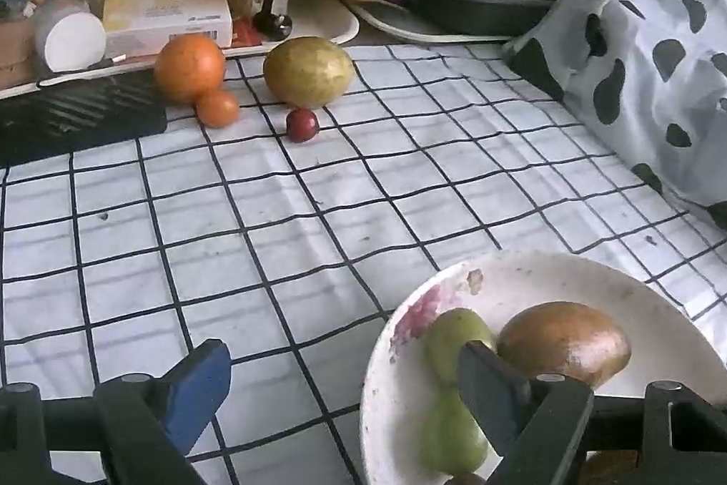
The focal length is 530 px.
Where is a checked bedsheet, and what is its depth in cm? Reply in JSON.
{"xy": [63, 237], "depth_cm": 26.7}
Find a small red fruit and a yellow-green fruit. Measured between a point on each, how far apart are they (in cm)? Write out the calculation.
Small red fruit: pixel (301, 125), depth ~ 34.5 cm
Yellow-green fruit: pixel (307, 71), depth ~ 34.9 cm
Gap in the image plane ~ 3.9 cm
Depth gap = 34.9 - 34.5 = 0.4 cm
Distance = sqrt(gap in the image plane**2 + depth gap**2) = sqrt(3.9**2 + 0.4**2) = 3.9 cm
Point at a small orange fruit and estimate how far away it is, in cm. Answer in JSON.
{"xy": [216, 108], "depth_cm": 34.4}
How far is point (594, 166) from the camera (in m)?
0.386
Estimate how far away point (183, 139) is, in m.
0.342
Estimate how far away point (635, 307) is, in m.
0.255
